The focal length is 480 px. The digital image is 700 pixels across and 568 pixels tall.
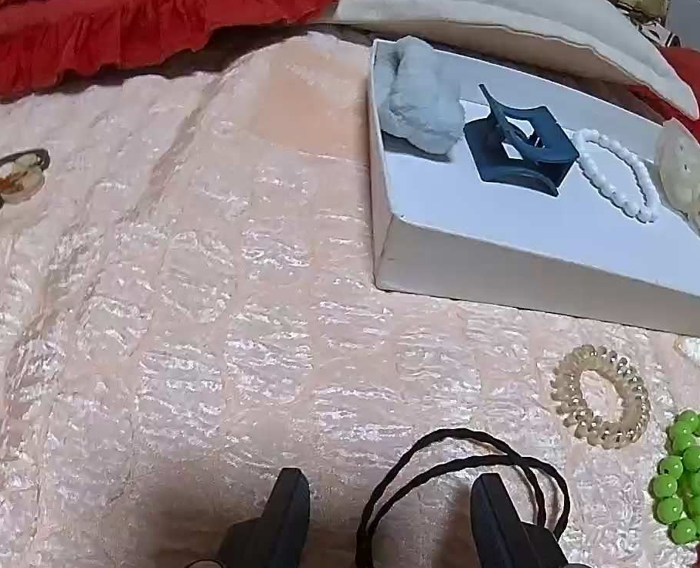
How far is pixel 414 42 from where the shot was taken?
245 mm

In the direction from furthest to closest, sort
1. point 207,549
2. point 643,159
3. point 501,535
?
point 643,159
point 207,549
point 501,535

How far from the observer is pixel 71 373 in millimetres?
131

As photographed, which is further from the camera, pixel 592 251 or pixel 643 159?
pixel 643 159

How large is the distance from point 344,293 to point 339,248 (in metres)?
0.023

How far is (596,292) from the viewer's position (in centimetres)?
17.0

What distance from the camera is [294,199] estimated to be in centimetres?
20.4

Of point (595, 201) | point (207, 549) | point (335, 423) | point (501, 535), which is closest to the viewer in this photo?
point (501, 535)

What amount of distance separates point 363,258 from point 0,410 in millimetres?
142

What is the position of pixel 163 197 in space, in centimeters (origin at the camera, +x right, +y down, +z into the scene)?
(-8.0, -4.0, 19.3)

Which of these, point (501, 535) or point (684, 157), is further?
point (684, 157)

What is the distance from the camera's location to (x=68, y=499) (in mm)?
104

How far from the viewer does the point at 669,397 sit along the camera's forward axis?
0.162 metres

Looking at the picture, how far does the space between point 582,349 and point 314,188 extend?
13.3cm

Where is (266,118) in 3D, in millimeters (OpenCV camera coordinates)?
(-45, -90, 244)

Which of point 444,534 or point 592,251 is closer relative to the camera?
point 444,534

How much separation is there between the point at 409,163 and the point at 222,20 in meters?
0.160

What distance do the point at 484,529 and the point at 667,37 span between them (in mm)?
1235

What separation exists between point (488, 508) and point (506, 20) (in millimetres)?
400

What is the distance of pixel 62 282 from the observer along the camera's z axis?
15.6 cm

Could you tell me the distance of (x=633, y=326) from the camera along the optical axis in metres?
0.188

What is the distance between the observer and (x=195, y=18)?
265 mm

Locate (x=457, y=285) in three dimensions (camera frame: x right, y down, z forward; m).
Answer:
(0.039, 0.000, 0.172)
